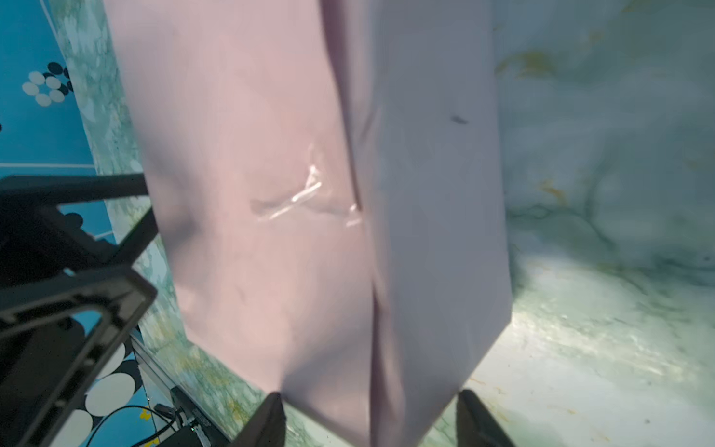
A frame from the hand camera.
Along the camera's viewing axis, the spot at pixel 163,305 is forty-six centimetres out.
The spot at pixel 291,391 sits ten centimetres from the camera.
The vector from the spot at pixel 20,107 to the spot at pixel 540,121 has a length of seventy-one centimetres.
From the lens, the spot at pixel 5,131 is about fifty centimetres away.
Given the spot at pixel 301,103 and the spot at pixel 540,121, the farther one from the lens is the spot at pixel 540,121.
Looking through the camera, the spot at pixel 20,107 is about fifty-one centimetres away.
Measured in 3D, the distance from the spot at pixel 163,305 to the spot at pixel 291,391 is forty-five centimetres.
Measured from the camera, the spot at pixel 376,361 is eight centimetres away.
